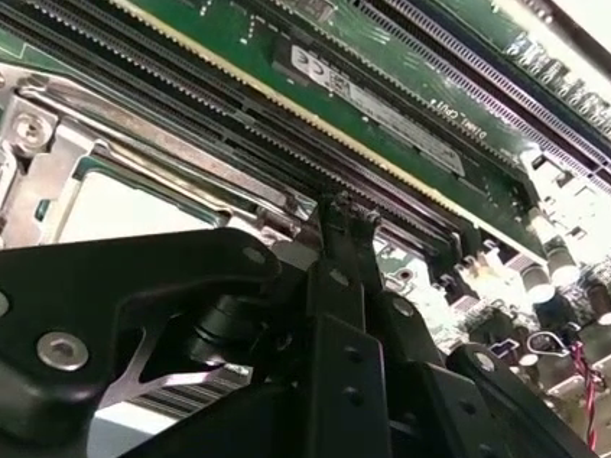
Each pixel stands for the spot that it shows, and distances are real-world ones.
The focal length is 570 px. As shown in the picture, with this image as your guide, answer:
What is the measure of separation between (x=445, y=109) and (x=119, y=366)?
0.321ft

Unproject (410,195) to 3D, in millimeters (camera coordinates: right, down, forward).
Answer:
(28, -9, 155)

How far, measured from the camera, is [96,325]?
0.256 ft

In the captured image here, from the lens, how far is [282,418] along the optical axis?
0.082 metres

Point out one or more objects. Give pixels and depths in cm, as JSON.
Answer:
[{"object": "cpu", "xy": [122, 204], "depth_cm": 15.3}]

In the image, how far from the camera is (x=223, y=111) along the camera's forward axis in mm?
141

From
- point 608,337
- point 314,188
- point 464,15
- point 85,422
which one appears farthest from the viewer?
point 608,337

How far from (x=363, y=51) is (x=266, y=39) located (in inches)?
1.09

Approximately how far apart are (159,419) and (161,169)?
13.0 cm

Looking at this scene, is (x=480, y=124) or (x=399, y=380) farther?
(x=480, y=124)

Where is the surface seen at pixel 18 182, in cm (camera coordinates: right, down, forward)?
(-7.7, -1.2, 15.1)

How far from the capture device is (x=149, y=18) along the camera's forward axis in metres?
0.096

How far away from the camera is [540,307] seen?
0.609 feet

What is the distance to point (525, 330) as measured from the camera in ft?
0.635

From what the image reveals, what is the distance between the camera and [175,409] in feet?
0.764

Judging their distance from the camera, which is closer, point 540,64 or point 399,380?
point 399,380

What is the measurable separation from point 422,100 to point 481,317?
86 millimetres

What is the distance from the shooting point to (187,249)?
0.107m
